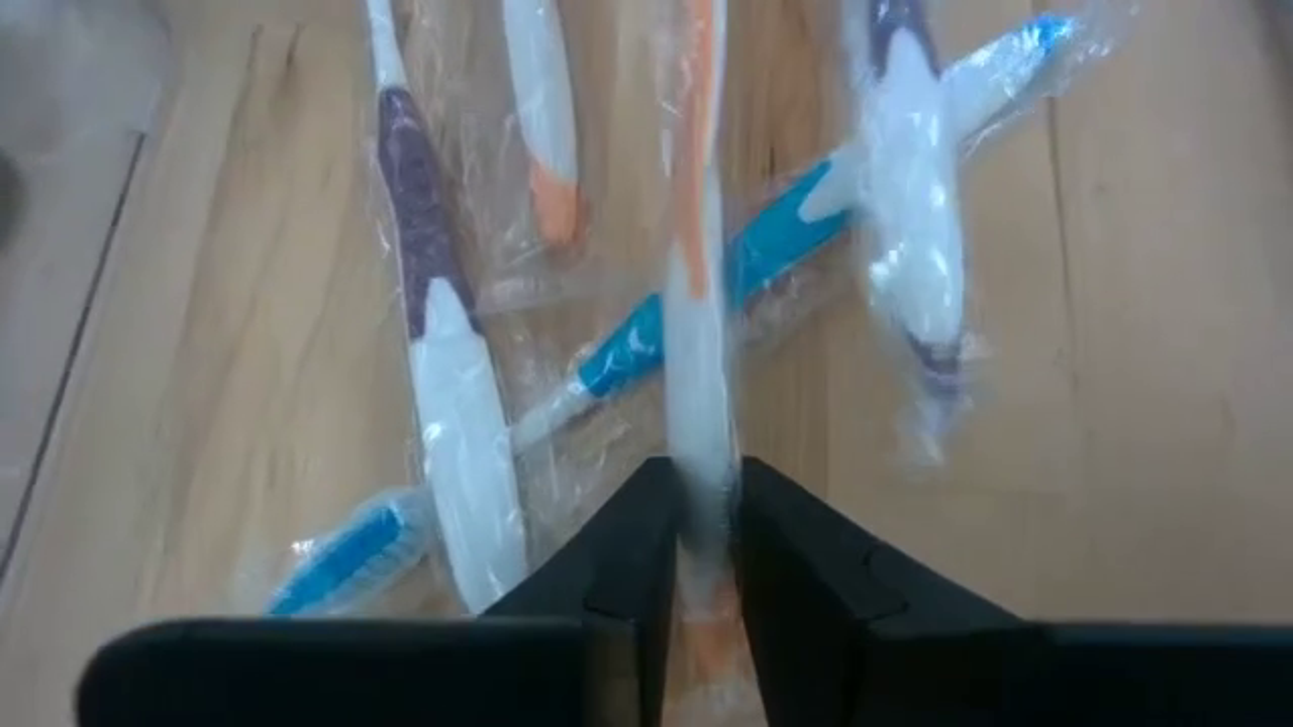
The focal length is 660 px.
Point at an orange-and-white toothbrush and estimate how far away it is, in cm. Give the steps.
Pixel: (558, 154)
Opposite edges: (519, 125), (573, 116)
Size in pixels = √((573 - 519)² + (125 - 116)²) = 55 px
Physical size ≈ 1.1 cm
Depth = focal length × physical size / size in pixels = 660 × 1.1 / 55 = 13.2 cm
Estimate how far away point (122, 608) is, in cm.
11.8
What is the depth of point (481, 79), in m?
0.14
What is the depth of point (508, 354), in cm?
12.4
